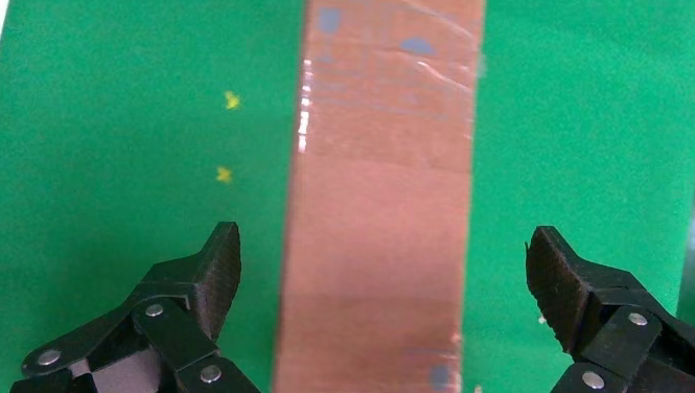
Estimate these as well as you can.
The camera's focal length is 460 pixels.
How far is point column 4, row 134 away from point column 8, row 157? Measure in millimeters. roughly 17 millimeters
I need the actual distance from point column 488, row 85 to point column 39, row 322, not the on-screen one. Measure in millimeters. It comes to 395 millimeters.
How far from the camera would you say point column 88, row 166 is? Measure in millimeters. Roughly 348 millimeters from the viewpoint.
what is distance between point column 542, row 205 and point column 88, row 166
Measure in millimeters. They're about 358 millimeters apart.
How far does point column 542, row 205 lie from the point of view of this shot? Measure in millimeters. The camera is 370 millimeters from point column 542, row 205.
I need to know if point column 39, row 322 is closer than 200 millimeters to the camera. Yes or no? No.
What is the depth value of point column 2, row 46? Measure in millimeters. Point column 2, row 46 sits about 349 millimeters away.
